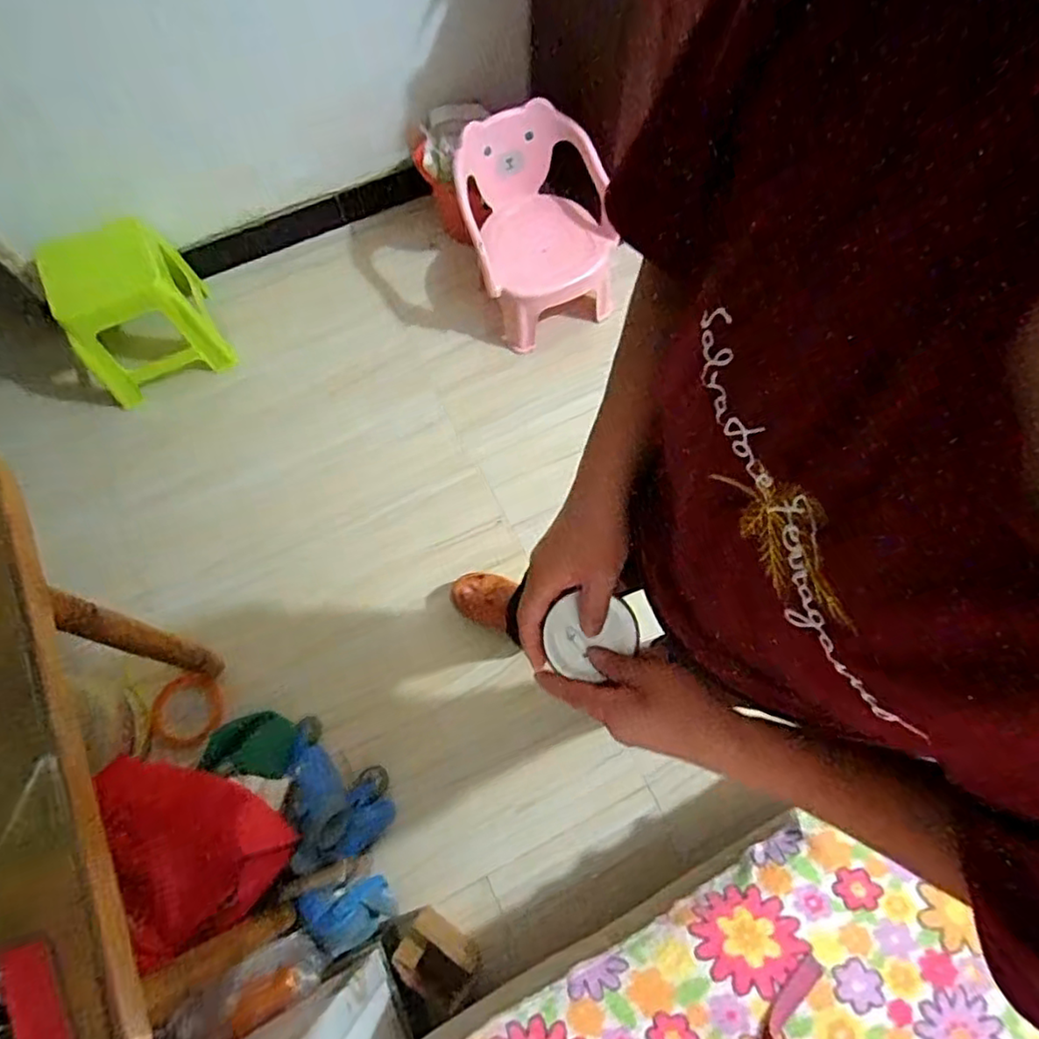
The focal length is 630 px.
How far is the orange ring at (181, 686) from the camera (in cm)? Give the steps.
Endpoints: (188, 672), (188, 749)
True span ≈ 15.4 cm
Apparent span = 749 − 672 = 77 px
Distance from the camera = focal length × true span ÷ apparent span = 630 × 15.4 ÷ 77 = 126.0 cm
